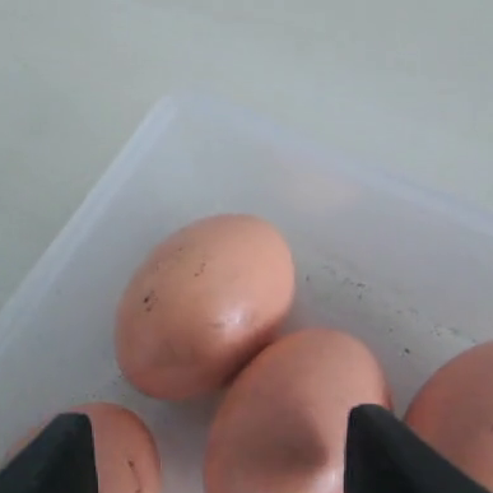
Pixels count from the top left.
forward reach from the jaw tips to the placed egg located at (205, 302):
0.04m.
